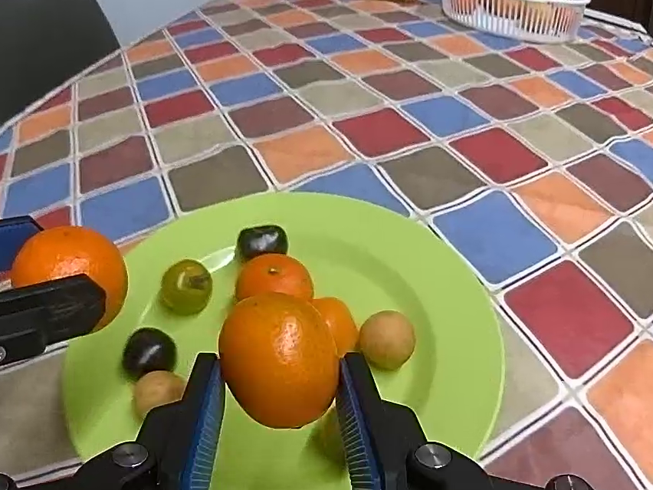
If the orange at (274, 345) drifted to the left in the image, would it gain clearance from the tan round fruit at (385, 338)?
yes
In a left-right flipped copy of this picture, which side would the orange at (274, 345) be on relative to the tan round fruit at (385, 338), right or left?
right
